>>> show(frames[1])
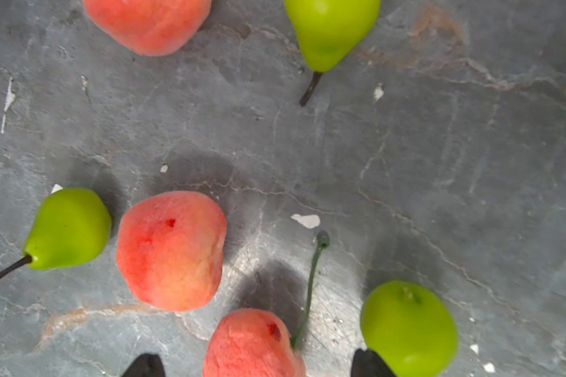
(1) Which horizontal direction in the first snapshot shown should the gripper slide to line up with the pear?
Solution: right
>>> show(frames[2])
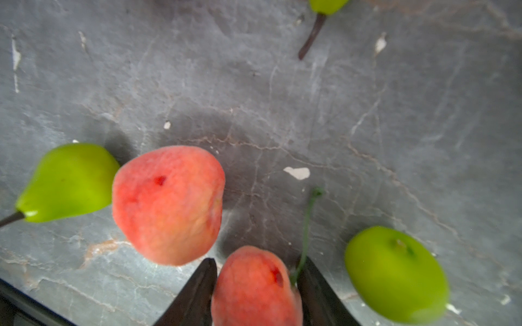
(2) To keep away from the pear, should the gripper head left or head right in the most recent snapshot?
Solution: right
